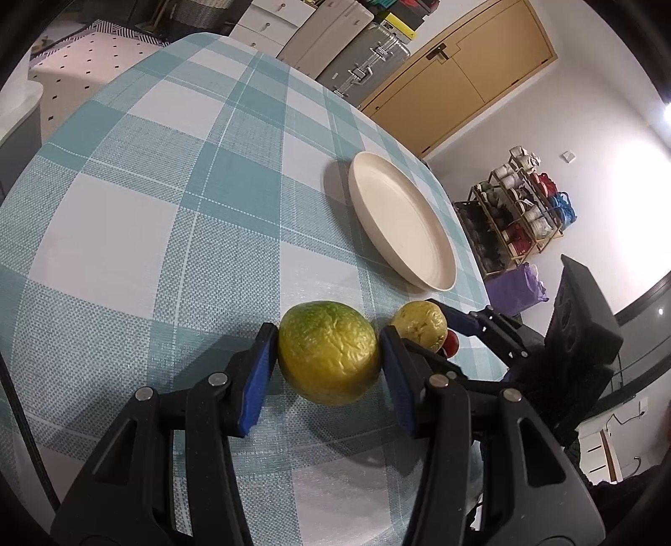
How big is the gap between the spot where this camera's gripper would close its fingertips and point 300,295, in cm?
4.1

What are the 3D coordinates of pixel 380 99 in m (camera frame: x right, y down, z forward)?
(0.448, -1.417, 1.898)

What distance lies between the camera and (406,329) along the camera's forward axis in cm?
18.4

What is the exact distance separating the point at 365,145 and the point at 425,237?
17.8 centimetres

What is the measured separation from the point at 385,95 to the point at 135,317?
2372mm

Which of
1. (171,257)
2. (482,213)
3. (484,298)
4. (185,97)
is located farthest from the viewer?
(482,213)

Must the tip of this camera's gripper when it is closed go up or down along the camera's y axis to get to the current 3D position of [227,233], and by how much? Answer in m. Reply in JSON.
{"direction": "up", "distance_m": 0.052}

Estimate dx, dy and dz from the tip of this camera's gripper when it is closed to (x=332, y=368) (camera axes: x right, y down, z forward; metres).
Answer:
(0.002, 0.006, -0.038)

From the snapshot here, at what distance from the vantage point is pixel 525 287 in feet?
3.919

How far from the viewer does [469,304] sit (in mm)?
379

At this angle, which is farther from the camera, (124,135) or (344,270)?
(344,270)

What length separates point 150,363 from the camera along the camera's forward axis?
0.287 feet

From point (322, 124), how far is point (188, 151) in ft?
0.729

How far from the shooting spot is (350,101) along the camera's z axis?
1.459 m

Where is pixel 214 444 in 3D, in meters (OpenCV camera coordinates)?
(-0.028, 0.044, 0.047)

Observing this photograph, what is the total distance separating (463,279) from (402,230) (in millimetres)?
189

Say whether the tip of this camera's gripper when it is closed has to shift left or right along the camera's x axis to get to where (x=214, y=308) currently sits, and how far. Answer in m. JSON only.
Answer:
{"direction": "left", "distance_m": 0.059}

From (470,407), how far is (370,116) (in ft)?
8.011

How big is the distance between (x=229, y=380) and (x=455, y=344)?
0.222m

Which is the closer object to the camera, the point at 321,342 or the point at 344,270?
the point at 321,342

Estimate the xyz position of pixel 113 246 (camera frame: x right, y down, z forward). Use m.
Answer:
(-0.108, -0.008, 0.096)

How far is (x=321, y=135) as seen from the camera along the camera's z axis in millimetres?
301

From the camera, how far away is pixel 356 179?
0.231 meters

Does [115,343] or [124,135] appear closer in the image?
[115,343]

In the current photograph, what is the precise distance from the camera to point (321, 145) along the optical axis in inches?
11.24

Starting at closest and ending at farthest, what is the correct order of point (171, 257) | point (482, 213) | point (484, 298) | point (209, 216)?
point (171, 257) < point (209, 216) < point (484, 298) < point (482, 213)

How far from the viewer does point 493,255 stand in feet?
4.988
